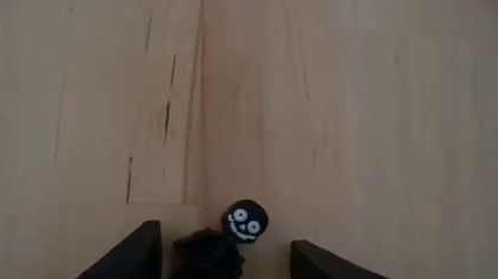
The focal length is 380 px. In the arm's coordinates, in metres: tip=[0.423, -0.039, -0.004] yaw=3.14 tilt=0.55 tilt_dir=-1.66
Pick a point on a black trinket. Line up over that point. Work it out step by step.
Black trinket: at (216, 260)
Spot straight below the gripper: (236, 259)
Offset right in the picture ≈ -0.007 m
Offset up in the picture ≈ -0.001 m
Picture right, in the arm's axes = (cos(yaw), sin(yaw)) = (cos(3.14), sin(3.14)) = (-1.000, 0.002)
Picture up, in the arm's axes = (-sin(yaw), cos(yaw)) = (-0.002, -1.000)
Move = offset right × picture right + offset up × picture up = -0.007 × (-1.000, 0.002) + (-0.001) × (-0.002, -1.000) = (0.007, 0.001) m
Goal = tip + move = (0.423, -0.039) + (0.007, 0.001) = (0.430, -0.038) m
Distance to move = √(0.007² + 0.001²) = 0.007 m
Lined up before moving (within 0.02 m)? 0.007 < 0.02, so yes
